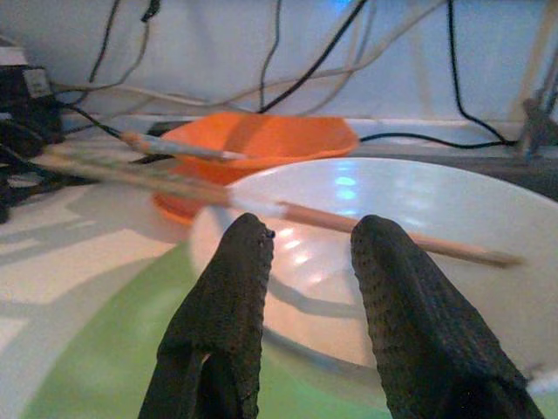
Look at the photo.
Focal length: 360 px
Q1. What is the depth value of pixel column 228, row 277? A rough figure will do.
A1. Approx. 7 cm

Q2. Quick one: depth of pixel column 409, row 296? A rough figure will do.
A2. Approx. 7 cm

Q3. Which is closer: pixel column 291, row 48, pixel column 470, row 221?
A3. Pixel column 470, row 221

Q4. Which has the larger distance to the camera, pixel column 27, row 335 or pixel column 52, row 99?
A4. Pixel column 52, row 99

